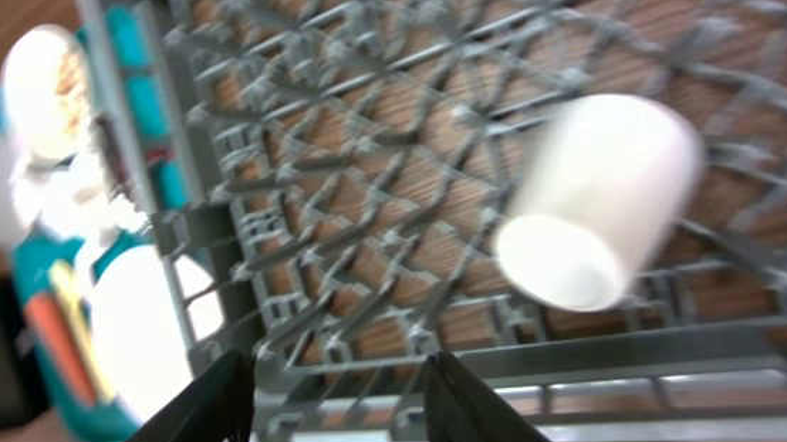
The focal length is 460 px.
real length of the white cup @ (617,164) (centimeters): 10.2
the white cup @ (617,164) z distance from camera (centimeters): 19.4
